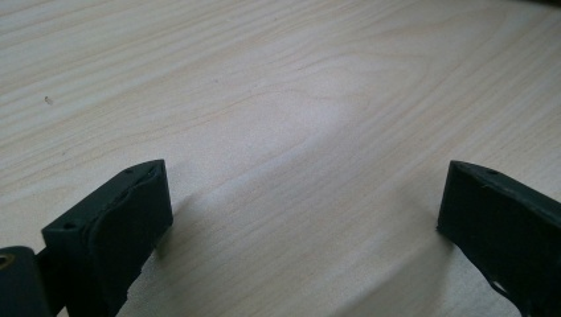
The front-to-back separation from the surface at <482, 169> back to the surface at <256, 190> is 3 centimeters.
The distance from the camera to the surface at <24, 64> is 13 centimeters.
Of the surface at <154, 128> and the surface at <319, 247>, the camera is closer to the surface at <319, 247>.
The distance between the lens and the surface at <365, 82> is 12 centimeters.
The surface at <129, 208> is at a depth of 7 centimeters.
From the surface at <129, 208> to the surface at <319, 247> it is 6 centimeters.
